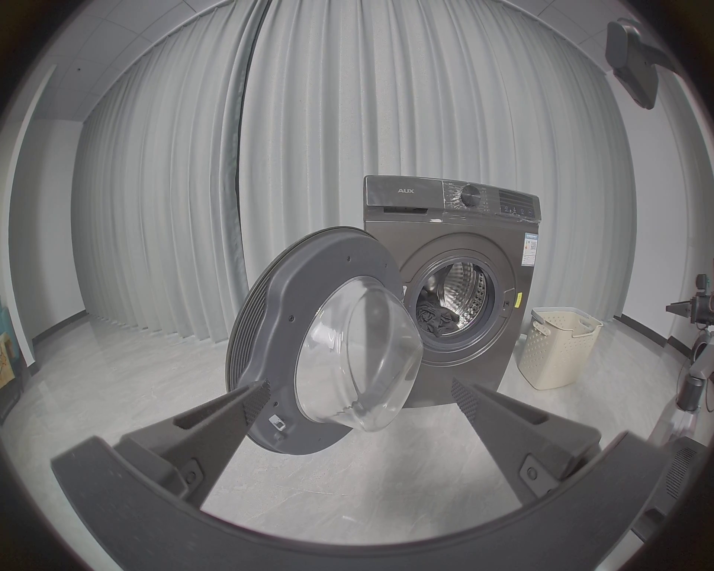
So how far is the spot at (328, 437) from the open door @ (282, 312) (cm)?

around 29.6 centimetres

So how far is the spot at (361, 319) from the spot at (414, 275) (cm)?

around 31.3 centimetres

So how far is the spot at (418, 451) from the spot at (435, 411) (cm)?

around 20.0 centimetres

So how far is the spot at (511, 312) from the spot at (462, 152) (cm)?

around 84.3 centimetres

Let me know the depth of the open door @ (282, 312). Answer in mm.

around 215 millimetres

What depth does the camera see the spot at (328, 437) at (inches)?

around 12.7 inches

